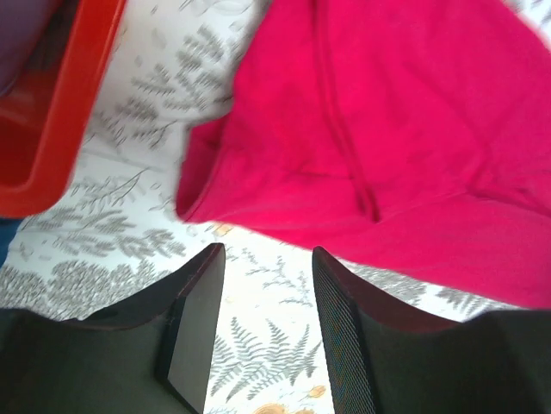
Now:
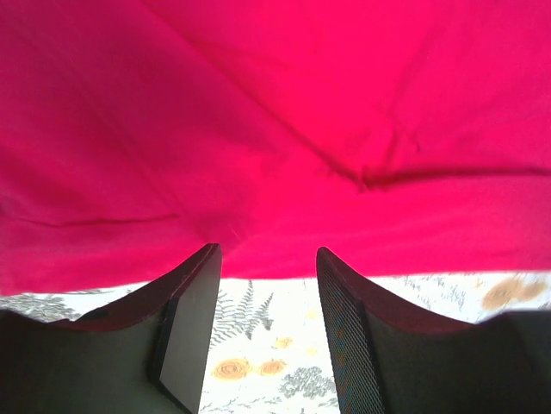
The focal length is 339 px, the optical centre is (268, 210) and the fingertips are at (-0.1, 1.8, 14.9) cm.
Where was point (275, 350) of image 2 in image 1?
[309, 399]
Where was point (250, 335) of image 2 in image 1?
[293, 380]
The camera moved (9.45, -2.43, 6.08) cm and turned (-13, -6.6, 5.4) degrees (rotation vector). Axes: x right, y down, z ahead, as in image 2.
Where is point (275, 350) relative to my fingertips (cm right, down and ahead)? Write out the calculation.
Same point in image 1: (309, 399)
Lens distortion: small
Corrected for the turn = (309, 399) rotated by (13, 6.6, -5.4) degrees = (357, 305)
Shift in x = 357 - 275 = 82 px
Pixels from centre = 357 - 268 = 89 px
Depth = (focal length × move right - pixels from centre × move ahead) / shift = (339 × 9.45 - 89 × 6.08) / 82 = (3203.55 - 541.12) / 82 = 2662.43 / 82 = 32.5 cm
Right of the camera = (x - centre x) × depth / focal length = (275 - 268) × 32.5 / 339 = 0.7 cm
Down from the camera = (y - centre y) × depth / focal length = (350 - 210) × 32.5 / 339 = 13.4 cm
From the fingertips = (right, down, depth) - fingertips = (0.7, 13.4, 32.5) - (-0.1, 1.8, 14.9) = (0.8, 11.6, 17.6) cm
If I closed now, would that point be between the fingertips? no
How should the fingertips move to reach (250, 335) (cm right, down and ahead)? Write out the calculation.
Same point in image 1: (293, 380)
Lens distortion: small
Corrected for the turn = (293, 380) rotated by (13, 6.6, -5.4) degrees = (341, 290)
Shift in x = 341 - 250 = 91 px
Pixels from centre = 341 - 268 = 73 px
Depth = (focal length × move right - pixels from centre × move ahead) / shift = (339 × 9.45 - 73 × 6.08) / 91 = (3203.55 - 443.84) / 91 = 2759.71 / 91 = 30.3 cm
Right of the camera = (x - centre x) × depth / focal length = (250 - 268) × 30.3 / 339 = -1.6 cm
Down from the camera = (y - centre y) × depth / focal length = (335 - 210) × 30.3 / 339 = 11.2 cm
From the fingertips = (right, down, depth) - fingertips = (-1.6, 11.2, 30.3) - (-0.1, 1.8, 14.9) = (-1.5, 9.4, 15.4) cm
If I closed now, would that point be between the fingertips? no
